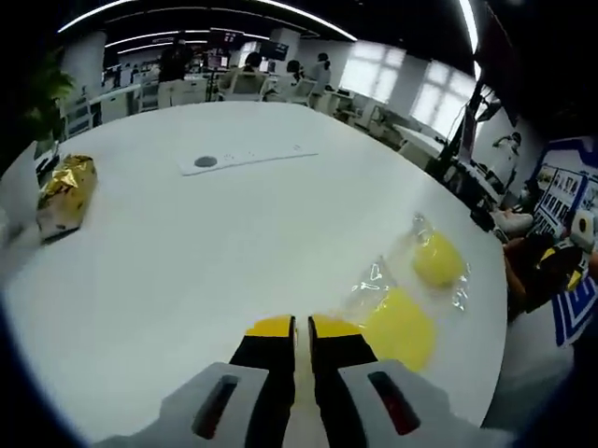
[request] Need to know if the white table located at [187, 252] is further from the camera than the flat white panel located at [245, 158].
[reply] no
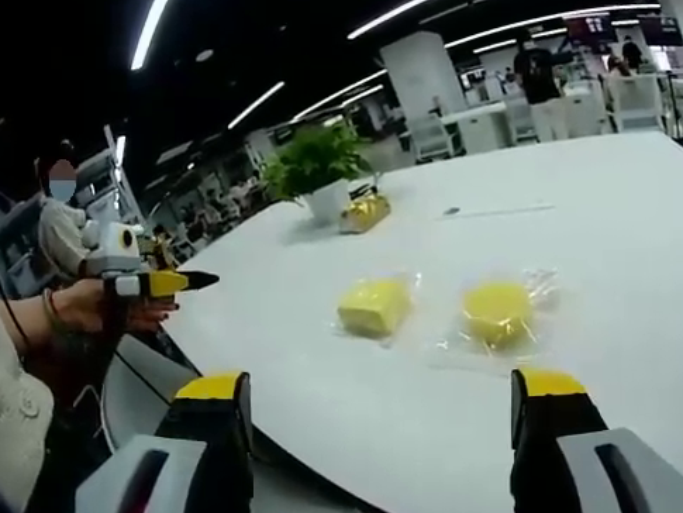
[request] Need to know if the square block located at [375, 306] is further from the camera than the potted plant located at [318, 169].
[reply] no
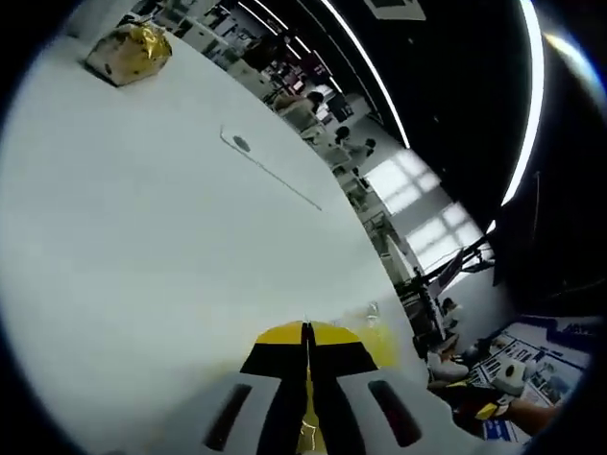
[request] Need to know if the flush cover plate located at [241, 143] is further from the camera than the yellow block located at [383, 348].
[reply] yes
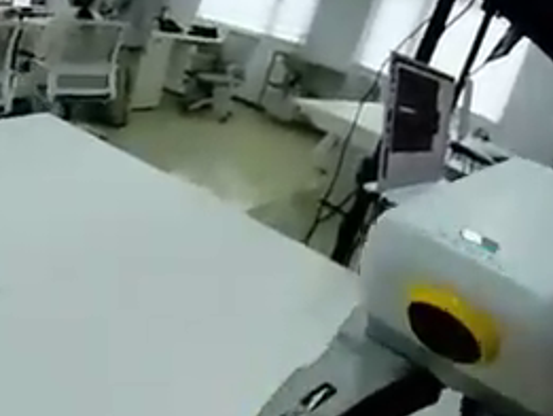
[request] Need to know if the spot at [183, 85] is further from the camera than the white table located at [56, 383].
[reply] yes
